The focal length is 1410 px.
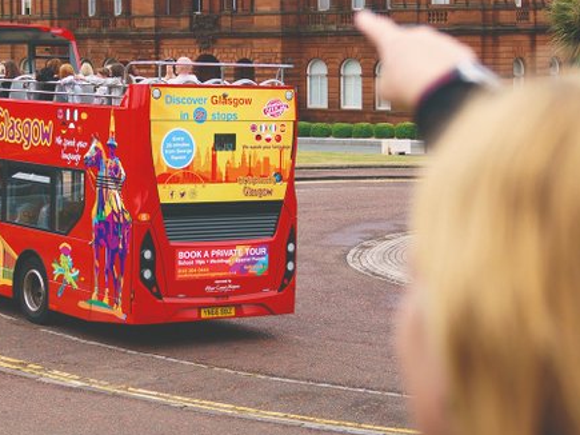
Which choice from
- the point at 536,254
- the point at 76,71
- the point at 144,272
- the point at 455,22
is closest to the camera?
the point at 536,254

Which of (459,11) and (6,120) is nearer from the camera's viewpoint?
(6,120)

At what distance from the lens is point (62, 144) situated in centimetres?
2132

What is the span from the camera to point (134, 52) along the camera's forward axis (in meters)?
73.0

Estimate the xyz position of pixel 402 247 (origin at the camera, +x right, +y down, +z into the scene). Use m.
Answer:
(2.52, 0.67, 32.87)

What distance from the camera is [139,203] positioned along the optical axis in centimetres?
2000

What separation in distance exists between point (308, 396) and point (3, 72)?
9.35 metres

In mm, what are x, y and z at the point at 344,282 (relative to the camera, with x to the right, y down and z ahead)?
(1044, 1250, 28043)

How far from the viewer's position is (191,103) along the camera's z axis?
2041cm

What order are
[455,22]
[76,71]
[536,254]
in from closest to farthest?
1. [536,254]
2. [76,71]
3. [455,22]

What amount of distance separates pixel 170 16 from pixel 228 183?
168 feet

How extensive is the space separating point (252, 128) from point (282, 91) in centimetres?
73

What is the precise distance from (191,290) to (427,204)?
1908cm

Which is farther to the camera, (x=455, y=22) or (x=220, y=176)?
(x=455, y=22)

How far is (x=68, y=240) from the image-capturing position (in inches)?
846

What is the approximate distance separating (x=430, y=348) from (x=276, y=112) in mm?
19574

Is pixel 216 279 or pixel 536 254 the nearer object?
pixel 536 254

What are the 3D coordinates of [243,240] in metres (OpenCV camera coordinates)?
(-0.70, 0.34, 21.10)

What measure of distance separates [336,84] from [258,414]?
164 feet

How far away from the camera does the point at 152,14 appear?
7099 centimetres

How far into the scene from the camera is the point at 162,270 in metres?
20.3

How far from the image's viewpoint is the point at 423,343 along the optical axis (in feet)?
5.70

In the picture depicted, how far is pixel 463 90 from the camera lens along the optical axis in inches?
88.8
